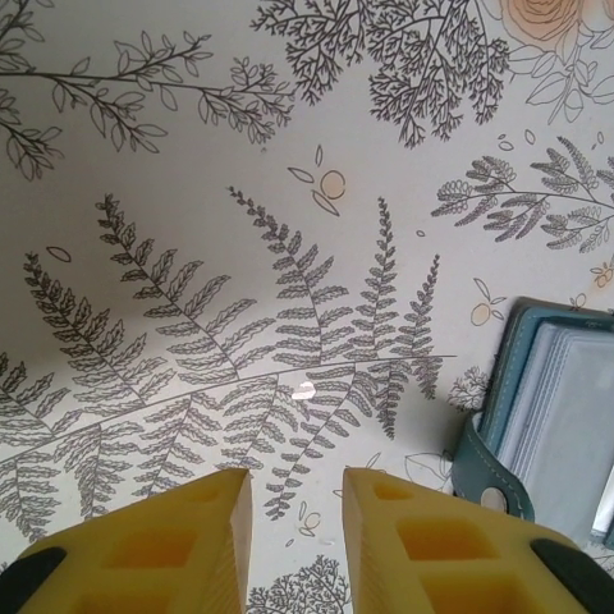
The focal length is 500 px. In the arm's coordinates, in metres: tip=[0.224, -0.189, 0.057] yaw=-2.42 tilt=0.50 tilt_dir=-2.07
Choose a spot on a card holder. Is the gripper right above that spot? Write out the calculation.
Card holder: at (581, 435)
Where the gripper would land: (218, 396)
Gap right in the picture ~ 0.141 m
Gap up in the picture ~ -0.046 m
Picture right, in the arm's axes = (cos(yaw), sin(yaw)) = (cos(-2.42), sin(-2.42)) = (-0.751, -0.661)
Picture up, in the arm's axes = (-sin(yaw), cos(yaw)) = (0.661, -0.751)
Move = gap right * picture right + gap up * picture up = 0.141 * (-0.751, -0.661) + (-0.046) * (0.661, -0.751) = (-0.136, -0.059) m
New position = tip + move = (0.224, -0.189) + (-0.136, -0.059) = (0.088, -0.248) m
Length of the move = sqrt((-0.136)**2 + (-0.059)**2) = 0.148 m
Lined up (within 0.02 m)? 0.148 >= 0.02, so no
